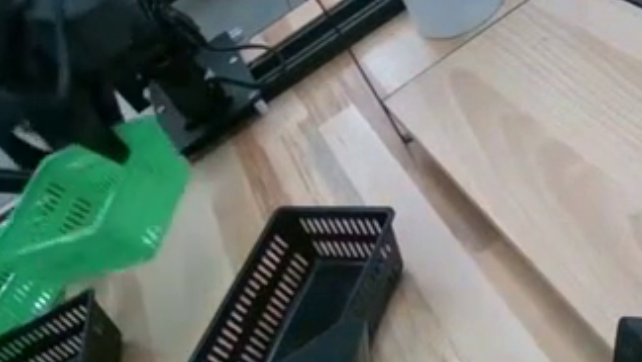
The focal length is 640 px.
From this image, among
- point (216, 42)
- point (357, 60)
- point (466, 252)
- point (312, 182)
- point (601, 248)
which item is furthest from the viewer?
point (216, 42)

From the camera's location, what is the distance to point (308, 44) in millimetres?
811

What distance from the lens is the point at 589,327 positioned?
31.8cm

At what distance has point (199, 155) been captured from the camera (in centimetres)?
77.1

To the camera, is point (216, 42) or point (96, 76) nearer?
point (96, 76)

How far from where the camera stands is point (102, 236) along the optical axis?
1.768 feet

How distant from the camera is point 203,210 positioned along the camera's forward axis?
68.7 cm

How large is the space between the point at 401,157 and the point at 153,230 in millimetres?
218

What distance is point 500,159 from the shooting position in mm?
441

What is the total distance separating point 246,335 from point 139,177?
0.168 metres

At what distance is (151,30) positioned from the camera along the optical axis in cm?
68.0

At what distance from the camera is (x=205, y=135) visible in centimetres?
75.9

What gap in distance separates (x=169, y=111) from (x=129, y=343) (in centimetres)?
32.6

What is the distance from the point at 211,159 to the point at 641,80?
473mm

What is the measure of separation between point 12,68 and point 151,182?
5.09 inches

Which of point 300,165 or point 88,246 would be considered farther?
point 300,165

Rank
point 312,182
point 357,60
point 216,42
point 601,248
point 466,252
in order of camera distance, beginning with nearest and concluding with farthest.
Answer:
point 601,248 → point 466,252 → point 312,182 → point 357,60 → point 216,42

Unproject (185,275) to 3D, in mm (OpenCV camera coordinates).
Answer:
(-123, 90, 623)

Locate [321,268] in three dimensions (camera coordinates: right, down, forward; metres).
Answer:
(0.002, 0.071, 0.525)

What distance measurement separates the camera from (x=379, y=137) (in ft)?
2.016

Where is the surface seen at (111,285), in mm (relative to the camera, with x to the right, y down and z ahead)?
(-204, 106, 676)

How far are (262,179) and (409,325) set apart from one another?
27.5 cm

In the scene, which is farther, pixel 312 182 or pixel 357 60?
pixel 357 60
